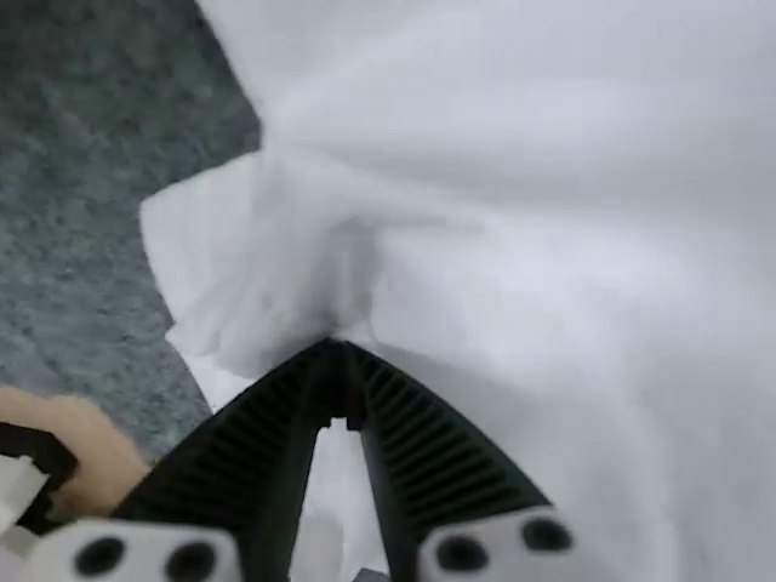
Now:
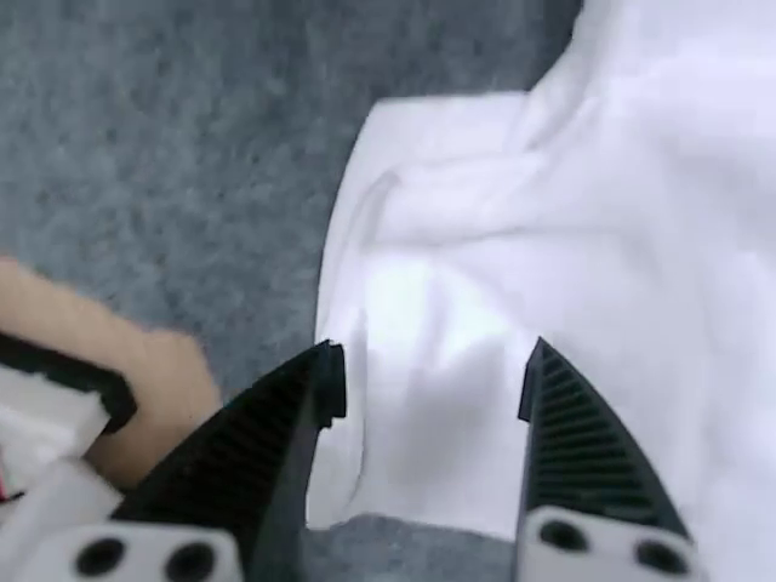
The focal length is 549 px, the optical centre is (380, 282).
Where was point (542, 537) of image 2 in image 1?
on the gripper
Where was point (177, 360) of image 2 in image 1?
[87, 418]
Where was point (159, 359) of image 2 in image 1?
[71, 419]
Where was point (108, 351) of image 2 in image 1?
[28, 418]
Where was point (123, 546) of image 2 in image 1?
on the gripper
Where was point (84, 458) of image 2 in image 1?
[56, 514]
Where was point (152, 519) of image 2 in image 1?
on the gripper
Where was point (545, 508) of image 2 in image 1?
on the gripper
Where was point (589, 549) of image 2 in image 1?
on the gripper
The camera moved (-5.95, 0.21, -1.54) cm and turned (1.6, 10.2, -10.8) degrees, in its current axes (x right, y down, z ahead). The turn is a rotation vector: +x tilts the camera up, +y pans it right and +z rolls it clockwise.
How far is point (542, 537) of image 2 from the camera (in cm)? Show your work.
Match in image 1: it moves with the camera, so can't triangulate
Estimated depth ≈ 7.6 cm
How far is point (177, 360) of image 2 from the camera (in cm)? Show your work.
Match in image 1: (87, 418)
Lens distortion: small
With the camera's turn undone = (87, 418) rotated by (-1.6, -10.2, 10.8) degrees = (-82, 378)
Parallax in x = -82 − 177 = -259 px
Pixels from centre = -82 − 380 = -462 px
Depth = (focal length × move right − pixels from centre × move ahead) ÷ parallax = (549 × (-5.95) − (-462) × (-1.54)) ÷ (-259) = (-3266.55 − 711.48) ÷ (-259) = -3978.03 ÷ (-259) = 15.4 cm
